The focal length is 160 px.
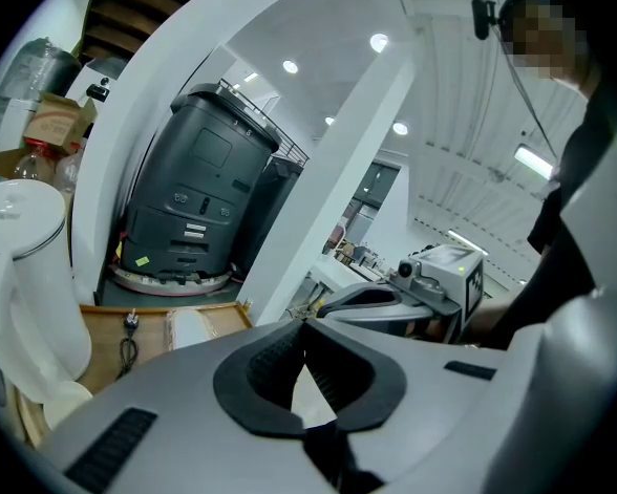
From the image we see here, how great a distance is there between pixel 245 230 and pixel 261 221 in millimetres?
151

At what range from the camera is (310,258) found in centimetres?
85.3

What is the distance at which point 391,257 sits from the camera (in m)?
4.330

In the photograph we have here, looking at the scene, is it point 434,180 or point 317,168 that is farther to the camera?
point 434,180

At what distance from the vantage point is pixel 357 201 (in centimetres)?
560.8

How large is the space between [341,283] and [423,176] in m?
3.109

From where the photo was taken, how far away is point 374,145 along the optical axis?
72.7 cm

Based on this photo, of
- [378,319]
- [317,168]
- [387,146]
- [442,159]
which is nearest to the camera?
[378,319]

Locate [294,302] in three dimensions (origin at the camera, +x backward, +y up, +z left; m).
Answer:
(-1.441, -0.526, 0.132)

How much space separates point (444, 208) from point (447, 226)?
83.0 centimetres

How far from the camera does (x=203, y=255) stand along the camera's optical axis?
2.393ft

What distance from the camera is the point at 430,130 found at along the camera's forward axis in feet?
5.073

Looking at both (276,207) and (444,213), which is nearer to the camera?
(276,207)

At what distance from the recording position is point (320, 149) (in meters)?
0.761

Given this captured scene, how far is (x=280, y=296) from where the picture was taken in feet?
2.780

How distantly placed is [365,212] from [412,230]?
172.0 cm

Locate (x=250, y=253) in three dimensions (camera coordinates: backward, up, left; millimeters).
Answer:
(-1093, -46, 418)

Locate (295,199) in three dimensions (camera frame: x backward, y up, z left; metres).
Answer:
(-0.800, 0.246, 0.068)

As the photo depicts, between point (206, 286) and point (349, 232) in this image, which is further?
point (349, 232)

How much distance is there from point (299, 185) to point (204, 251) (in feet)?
2.003

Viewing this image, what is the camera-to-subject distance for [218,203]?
0.669 metres

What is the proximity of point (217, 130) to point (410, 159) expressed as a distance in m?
2.967

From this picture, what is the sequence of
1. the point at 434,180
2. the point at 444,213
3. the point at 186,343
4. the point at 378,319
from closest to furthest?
the point at 378,319, the point at 186,343, the point at 434,180, the point at 444,213
